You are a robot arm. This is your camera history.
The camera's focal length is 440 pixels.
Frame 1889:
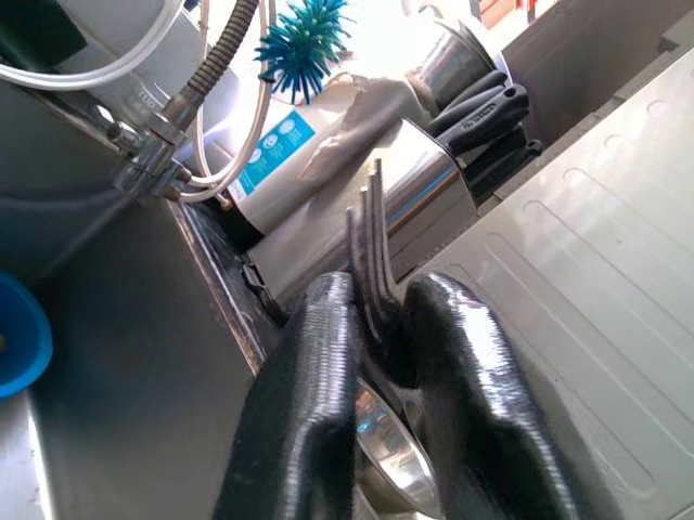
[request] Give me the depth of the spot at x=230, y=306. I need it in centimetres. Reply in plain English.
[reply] The spot at x=230, y=306 appears at a camera distance of 36.6 centimetres.
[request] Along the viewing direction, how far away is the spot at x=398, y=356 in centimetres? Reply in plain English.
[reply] The estimated depth of the spot at x=398, y=356 from the camera is 9.4 centimetres.
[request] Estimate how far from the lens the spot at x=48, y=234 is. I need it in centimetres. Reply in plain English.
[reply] The distance from the camera to the spot at x=48, y=234 comes out to 43.6 centimetres.
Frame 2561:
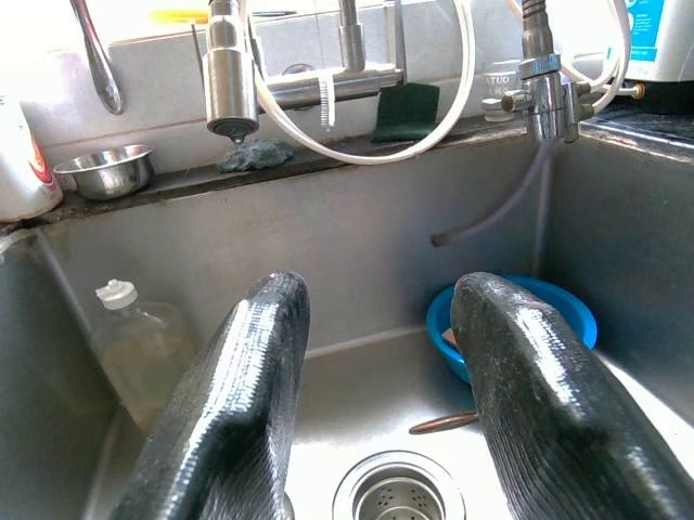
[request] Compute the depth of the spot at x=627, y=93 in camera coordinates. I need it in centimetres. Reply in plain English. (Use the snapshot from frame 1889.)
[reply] The spot at x=627, y=93 is at a depth of 71.8 centimetres.
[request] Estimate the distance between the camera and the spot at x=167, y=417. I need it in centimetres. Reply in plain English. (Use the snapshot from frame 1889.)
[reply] The distance from the camera to the spot at x=167, y=417 comes out to 34.7 centimetres.
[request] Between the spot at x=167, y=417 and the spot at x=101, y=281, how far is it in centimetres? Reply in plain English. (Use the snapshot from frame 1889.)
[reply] The 3D distance between the spot at x=101, y=281 and the spot at x=167, y=417 comes to 16.5 centimetres.
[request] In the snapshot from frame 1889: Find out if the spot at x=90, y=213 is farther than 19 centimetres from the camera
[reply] Yes
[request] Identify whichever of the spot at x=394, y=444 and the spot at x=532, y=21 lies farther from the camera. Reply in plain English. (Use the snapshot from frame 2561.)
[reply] Between the spot at x=394, y=444 and the spot at x=532, y=21, the one lying at greater depth is the spot at x=394, y=444.
